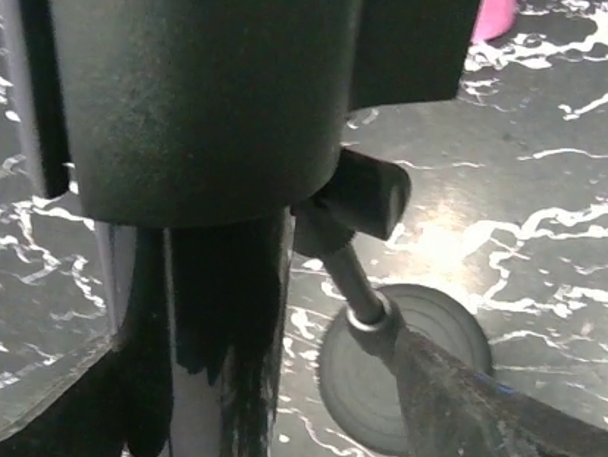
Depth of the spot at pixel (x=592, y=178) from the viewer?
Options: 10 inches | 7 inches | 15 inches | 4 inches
15 inches
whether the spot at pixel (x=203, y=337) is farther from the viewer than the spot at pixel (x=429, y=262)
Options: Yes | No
No
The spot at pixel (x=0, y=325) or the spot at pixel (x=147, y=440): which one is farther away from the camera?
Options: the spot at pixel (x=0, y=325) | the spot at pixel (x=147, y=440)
the spot at pixel (x=0, y=325)
